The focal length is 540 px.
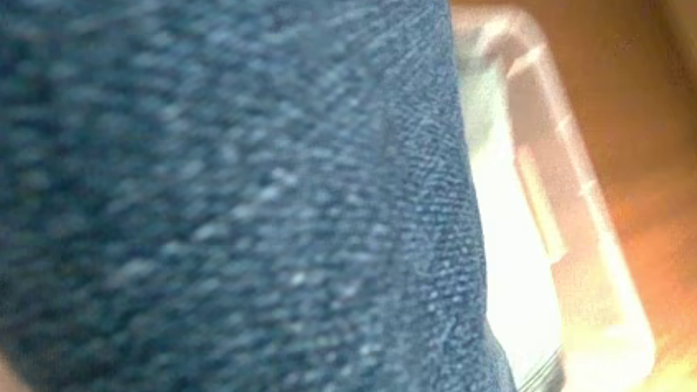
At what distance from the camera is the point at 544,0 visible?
26.15 inches

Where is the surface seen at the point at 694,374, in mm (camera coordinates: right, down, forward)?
(409, 211, 594)

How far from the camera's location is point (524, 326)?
0.345 m

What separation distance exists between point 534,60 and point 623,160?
12.83 inches

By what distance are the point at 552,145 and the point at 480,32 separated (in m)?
0.099

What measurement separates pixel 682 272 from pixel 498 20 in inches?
18.20

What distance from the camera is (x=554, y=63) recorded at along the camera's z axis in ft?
2.087

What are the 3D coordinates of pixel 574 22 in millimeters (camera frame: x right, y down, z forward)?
(290, -223, 681)

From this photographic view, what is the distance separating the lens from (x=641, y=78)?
727 mm

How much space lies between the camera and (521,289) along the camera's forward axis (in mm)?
354

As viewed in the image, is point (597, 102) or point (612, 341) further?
point (597, 102)

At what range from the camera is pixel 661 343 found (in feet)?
1.904

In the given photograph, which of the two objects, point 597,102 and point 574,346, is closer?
point 574,346

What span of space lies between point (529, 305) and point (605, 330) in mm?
74

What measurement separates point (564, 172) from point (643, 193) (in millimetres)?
335

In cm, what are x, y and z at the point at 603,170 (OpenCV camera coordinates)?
(30.5, -3.0, 62.3)

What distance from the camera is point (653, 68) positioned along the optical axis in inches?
29.54

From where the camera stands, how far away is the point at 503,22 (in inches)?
15.38

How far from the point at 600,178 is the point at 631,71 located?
8.05 inches

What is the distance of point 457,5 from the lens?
0.578 metres
